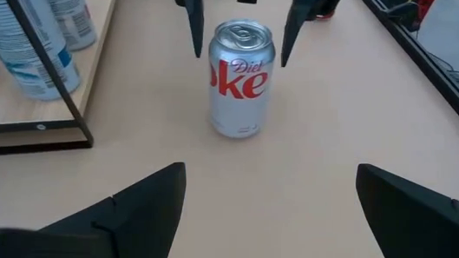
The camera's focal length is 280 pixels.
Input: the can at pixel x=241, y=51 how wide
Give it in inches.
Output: 2.3 inches.
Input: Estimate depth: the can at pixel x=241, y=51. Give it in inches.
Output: 9.6 inches.
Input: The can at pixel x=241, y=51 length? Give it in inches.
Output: 5.0 inches.
